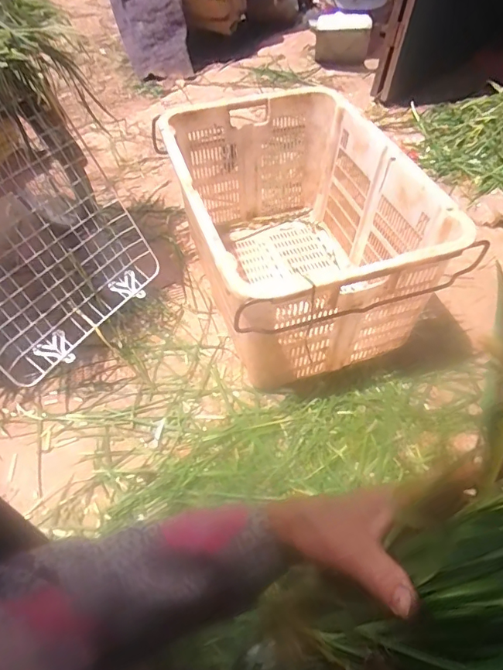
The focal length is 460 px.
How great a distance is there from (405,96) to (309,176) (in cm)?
97.0

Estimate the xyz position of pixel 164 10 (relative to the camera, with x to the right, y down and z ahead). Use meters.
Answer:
(-0.406, -1.513, 2.135)

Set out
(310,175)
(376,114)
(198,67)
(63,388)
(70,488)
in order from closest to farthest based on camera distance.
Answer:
(70,488) < (63,388) < (310,175) < (376,114) < (198,67)

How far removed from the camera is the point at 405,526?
0.965ft

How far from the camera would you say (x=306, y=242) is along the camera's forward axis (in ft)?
4.661

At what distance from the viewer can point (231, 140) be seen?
1.281m

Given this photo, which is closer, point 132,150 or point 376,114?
point 132,150

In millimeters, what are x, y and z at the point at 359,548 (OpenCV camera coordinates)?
(68, 134, 289)

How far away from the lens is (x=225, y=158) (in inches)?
52.07

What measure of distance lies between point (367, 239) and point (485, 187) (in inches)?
28.35

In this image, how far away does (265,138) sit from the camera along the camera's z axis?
4.344 feet

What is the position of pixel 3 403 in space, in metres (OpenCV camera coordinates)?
(-0.573, 0.158, 1.059)

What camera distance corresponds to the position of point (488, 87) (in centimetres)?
206.7

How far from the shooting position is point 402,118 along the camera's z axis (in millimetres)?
1974

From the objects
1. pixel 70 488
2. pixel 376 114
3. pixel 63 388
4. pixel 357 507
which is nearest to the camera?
pixel 357 507

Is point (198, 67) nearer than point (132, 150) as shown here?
No

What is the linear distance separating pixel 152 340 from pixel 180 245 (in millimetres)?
375

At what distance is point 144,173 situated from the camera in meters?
1.668

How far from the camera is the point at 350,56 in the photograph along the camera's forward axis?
2.244 m

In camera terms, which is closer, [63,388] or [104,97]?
[63,388]

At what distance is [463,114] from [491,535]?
2.010 meters

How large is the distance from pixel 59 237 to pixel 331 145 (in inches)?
30.77

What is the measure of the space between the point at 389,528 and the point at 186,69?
2.369 meters
